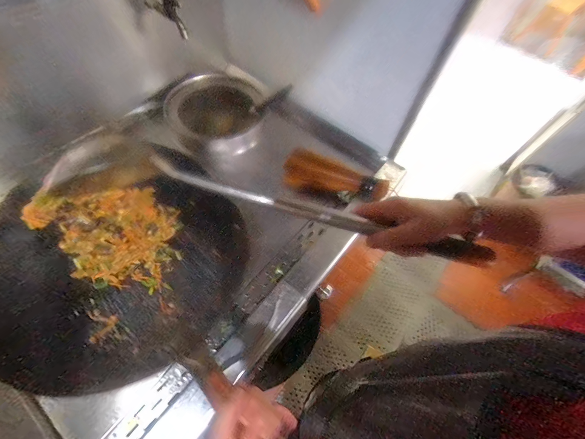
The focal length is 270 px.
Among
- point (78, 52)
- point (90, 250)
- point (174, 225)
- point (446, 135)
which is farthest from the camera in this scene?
point (78, 52)

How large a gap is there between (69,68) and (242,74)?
1.782ft

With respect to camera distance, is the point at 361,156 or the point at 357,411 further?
the point at 361,156

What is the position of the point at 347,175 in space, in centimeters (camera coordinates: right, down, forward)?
(15.3, -12.3, 73.6)

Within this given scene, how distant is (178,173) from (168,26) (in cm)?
73.7

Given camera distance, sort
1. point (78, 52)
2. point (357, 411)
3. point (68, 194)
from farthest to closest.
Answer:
1. point (78, 52)
2. point (68, 194)
3. point (357, 411)

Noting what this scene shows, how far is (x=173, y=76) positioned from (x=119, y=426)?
36.26 inches

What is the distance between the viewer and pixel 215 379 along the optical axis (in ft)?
1.05

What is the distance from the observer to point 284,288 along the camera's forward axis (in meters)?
0.59

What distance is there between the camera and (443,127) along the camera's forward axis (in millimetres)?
633

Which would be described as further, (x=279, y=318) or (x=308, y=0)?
(x=308, y=0)

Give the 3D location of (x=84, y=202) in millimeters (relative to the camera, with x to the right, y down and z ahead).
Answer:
(-362, -30, 464)

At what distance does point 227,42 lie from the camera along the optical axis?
99.2 cm

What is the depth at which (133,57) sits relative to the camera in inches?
31.36

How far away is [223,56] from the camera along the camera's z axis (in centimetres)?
104.6

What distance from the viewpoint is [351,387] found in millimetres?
374

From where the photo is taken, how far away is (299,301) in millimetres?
590

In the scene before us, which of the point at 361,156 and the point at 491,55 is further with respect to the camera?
the point at 361,156

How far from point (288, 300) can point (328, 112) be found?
0.70 meters

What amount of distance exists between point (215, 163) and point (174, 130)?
0.530 ft

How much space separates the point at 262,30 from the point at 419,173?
69.5 cm

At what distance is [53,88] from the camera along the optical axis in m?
0.80

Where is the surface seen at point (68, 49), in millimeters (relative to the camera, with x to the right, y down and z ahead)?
(-637, -482, 757)
